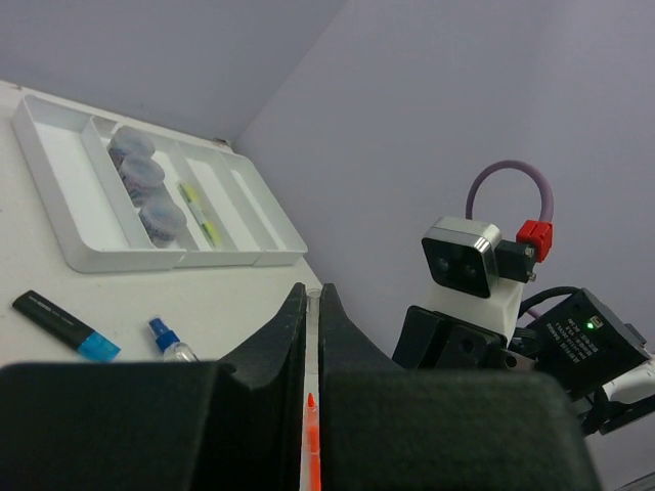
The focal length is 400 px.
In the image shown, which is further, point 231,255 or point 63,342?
point 231,255

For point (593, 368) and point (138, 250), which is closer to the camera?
point (593, 368)

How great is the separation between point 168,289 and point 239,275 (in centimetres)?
14.7

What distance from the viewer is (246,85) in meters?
0.893

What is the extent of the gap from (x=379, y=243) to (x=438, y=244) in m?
0.601

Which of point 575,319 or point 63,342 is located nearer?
point 575,319

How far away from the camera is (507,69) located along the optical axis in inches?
28.14

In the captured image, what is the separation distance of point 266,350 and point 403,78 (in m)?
0.826

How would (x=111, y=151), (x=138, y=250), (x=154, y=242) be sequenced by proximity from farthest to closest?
1. (x=111, y=151)
2. (x=154, y=242)
3. (x=138, y=250)

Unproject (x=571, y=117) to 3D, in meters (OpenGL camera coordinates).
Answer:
(0.400, 0.221, -0.665)

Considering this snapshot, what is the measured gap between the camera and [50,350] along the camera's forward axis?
1.236 feet

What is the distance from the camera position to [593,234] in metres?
0.650

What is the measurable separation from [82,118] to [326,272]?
1.750 feet

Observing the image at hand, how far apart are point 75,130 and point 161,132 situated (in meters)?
0.195

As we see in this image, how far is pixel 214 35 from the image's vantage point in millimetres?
743

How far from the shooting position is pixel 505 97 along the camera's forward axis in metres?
0.717

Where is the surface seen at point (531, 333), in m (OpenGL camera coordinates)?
(0.137, -0.059, -0.274)

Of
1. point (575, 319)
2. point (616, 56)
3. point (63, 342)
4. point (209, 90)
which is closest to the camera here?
point (575, 319)

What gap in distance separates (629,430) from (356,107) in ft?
2.515

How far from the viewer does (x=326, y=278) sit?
89.4 centimetres

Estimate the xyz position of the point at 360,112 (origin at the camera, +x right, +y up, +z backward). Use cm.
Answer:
(5.8, 29.3, -85.6)

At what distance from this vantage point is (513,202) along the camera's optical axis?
70.9 centimetres

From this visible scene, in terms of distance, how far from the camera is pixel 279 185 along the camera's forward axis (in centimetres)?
95.9
